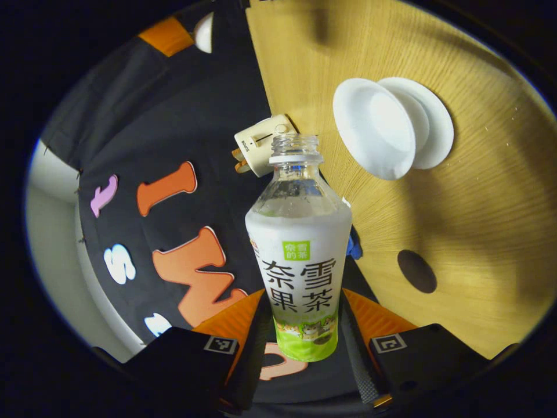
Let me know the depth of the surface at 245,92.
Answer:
52.7 centimetres
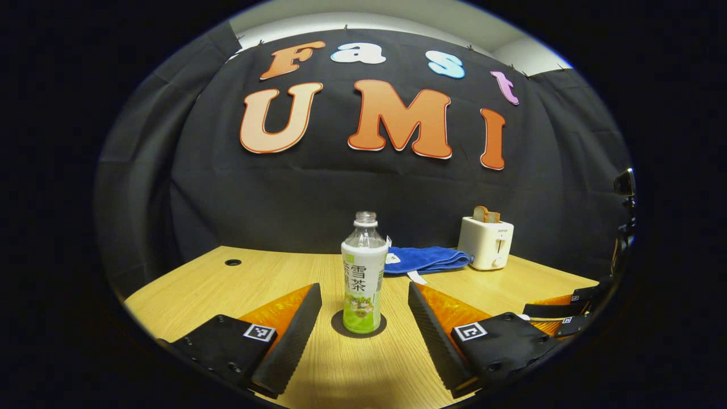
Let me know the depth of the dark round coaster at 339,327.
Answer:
23.5 centimetres
